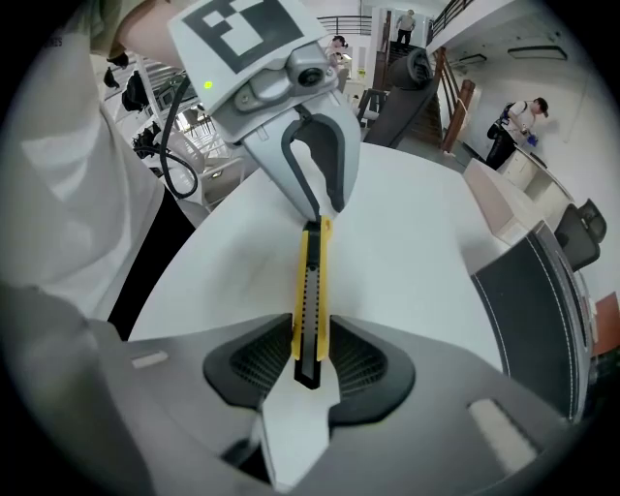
Where in the image can you see a utility knife?
(310, 292)
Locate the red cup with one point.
This image doesn't seem to have a red cup in it.
Estimate how far from the lens the spot at (283, 232) is. [cm] Reply in plain English.
Around 17.3 centimeters.
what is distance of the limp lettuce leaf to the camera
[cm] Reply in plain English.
I don't see any limp lettuce leaf in this image.
Estimate the distance between the camera and the spot at (403, 168). [cm] Reply in plain English.
Estimated at 26.6 centimeters.
